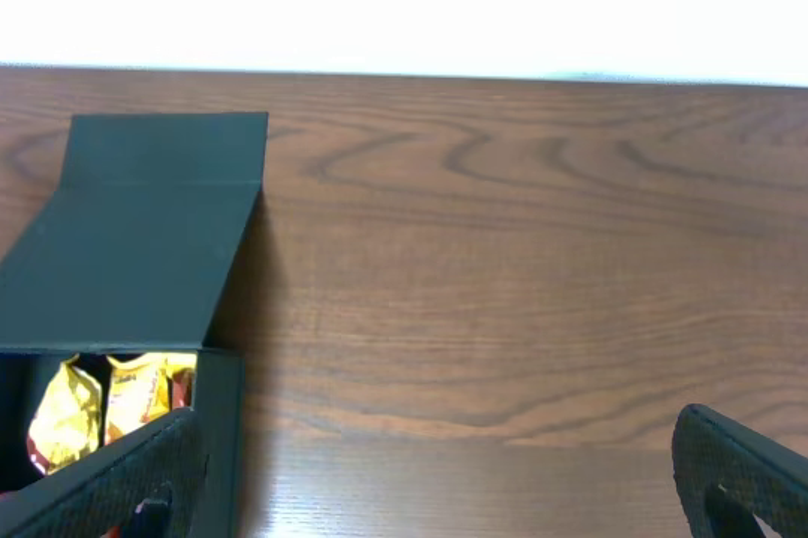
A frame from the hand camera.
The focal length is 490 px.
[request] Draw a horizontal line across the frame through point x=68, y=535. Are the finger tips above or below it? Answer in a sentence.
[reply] The finger tips appear above point x=68, y=535 in the frame.
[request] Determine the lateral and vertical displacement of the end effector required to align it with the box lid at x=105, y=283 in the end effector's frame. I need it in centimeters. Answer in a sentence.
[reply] To line the gripper up with the box lid at x=105, y=283 in its own frame, it should move 26.4 centimeters to the left and 10.1 centimeters down.
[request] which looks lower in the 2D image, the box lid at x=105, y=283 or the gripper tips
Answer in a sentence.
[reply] The gripper tips are lower in the 2D image.
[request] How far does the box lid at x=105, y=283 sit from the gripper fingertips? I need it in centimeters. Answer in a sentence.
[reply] The gap from the gripper tips to the box lid at x=105, y=283 is around 39.3 centimeters.
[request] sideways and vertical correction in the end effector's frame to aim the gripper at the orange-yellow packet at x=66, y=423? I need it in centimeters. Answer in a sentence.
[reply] The in-plane displacement from the gripper axis to the orange-yellow packet at x=66, y=423 amounts to 29.4 centimeters to the left and 20.3 centimeters down.
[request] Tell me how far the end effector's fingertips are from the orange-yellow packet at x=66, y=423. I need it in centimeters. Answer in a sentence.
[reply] From the end effector fingertips to the orange-yellow packet at x=66, y=423 it is 42.1 centimeters.
